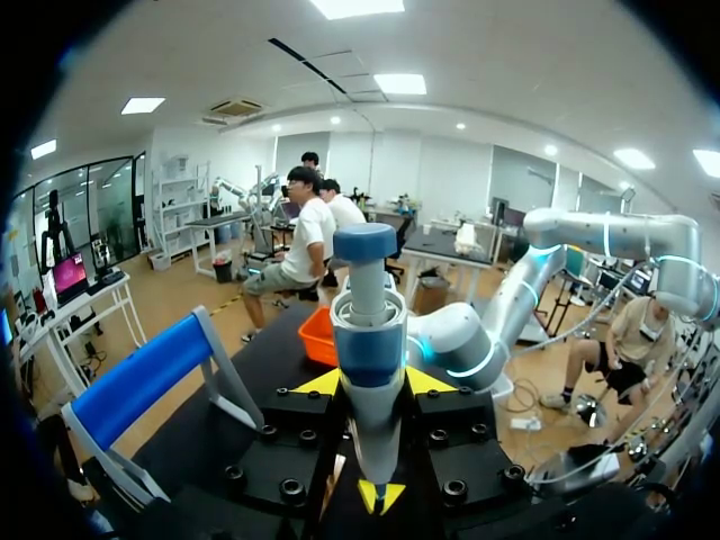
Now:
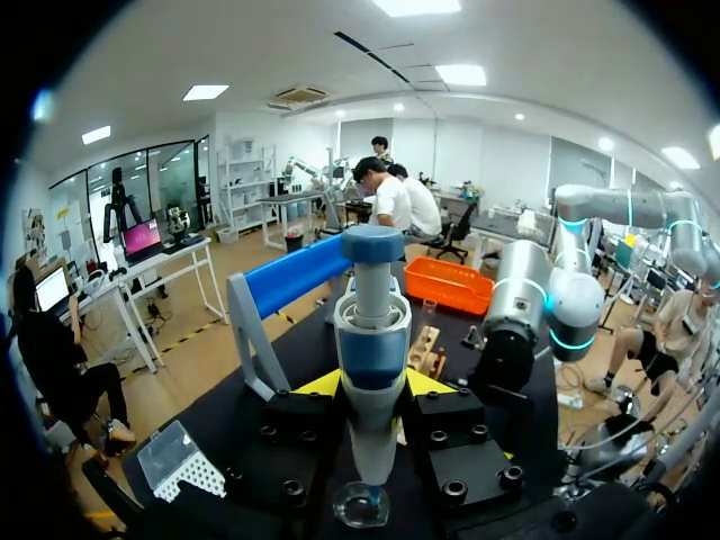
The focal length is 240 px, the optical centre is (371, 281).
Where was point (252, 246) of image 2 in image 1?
[185, 273]
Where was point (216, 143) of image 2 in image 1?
[152, 160]
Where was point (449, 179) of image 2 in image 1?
[385, 193]
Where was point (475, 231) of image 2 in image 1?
[408, 252]
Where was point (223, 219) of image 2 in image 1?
[156, 244]
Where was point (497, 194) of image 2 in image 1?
[435, 206]
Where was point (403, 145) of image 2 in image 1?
[339, 159]
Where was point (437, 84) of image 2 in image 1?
[374, 95]
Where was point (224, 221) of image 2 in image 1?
[157, 245]
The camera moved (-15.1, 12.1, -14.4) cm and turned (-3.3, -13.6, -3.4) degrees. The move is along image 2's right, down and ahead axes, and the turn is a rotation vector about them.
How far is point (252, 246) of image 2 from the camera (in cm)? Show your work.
In image 1: (185, 273)
Lens distortion: too large to triangulate
Depth ≈ 342.6 cm
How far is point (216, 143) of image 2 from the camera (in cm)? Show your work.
In image 1: (152, 160)
Lens distortion: too large to triangulate
Depth ≈ 324.0 cm
